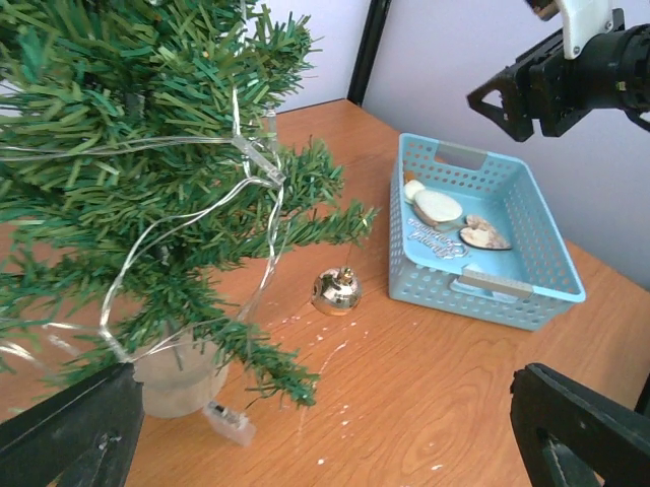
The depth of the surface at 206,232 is 233mm.
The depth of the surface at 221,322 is 241mm.
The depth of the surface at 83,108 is 128mm.
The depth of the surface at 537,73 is 310mm.
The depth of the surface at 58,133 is 130mm.
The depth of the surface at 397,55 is 833mm.
